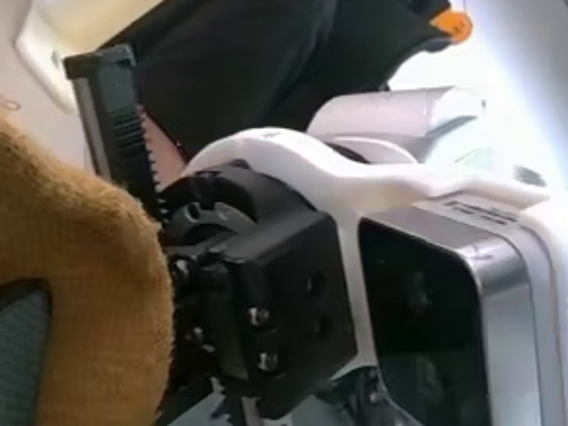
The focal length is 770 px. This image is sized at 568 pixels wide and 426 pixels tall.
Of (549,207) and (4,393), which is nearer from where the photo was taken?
(4,393)

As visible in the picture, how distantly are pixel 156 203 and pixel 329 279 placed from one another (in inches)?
1.85

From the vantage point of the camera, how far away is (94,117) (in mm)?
166

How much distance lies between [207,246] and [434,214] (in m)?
0.049

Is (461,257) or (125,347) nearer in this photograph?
(125,347)

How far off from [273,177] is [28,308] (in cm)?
9.4

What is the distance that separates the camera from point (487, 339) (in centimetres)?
12.0

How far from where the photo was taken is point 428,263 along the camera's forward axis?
0.131m

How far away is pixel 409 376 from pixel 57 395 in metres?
0.075

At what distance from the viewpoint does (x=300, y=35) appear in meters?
0.909

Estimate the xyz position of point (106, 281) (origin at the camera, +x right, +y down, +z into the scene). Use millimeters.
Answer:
(-23, 9, 97)

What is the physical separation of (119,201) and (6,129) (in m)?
0.016

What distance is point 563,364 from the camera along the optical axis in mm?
122

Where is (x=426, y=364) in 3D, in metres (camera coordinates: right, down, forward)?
(0.026, 0.028, 0.141)

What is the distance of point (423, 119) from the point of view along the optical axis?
199 millimetres

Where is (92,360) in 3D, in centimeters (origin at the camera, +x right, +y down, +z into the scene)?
(-2.5, 1.9, 9.8)

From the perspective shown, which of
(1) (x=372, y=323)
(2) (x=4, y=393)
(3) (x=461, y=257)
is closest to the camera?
(2) (x=4, y=393)

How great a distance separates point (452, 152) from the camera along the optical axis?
0.201m

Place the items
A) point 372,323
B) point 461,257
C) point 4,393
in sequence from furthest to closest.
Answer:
point 372,323 > point 461,257 > point 4,393

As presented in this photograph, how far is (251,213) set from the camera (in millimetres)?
168

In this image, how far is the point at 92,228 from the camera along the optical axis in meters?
0.093

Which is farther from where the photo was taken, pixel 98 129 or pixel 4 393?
pixel 98 129
